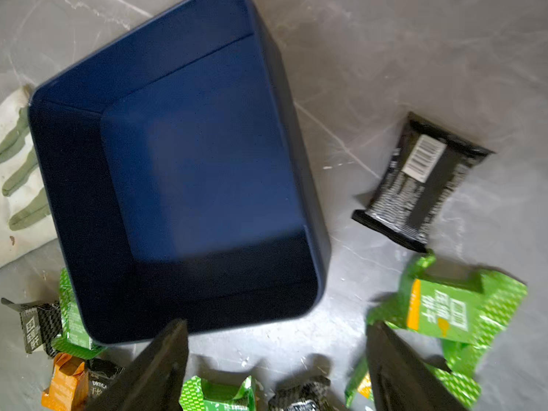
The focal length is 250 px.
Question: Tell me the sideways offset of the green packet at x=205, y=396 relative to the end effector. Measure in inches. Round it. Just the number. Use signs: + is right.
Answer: -2

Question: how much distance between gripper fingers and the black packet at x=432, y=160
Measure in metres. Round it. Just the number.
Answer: 0.14

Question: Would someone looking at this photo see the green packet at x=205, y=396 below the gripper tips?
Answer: yes

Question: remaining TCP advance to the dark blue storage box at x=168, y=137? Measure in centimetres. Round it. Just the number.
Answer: 15

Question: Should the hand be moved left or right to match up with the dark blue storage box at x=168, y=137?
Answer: left

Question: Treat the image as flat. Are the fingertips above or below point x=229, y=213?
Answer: below

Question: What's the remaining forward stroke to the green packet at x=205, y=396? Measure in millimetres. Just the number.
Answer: 54

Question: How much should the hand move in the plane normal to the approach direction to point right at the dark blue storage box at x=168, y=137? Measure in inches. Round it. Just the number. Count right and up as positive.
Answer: -4, 1

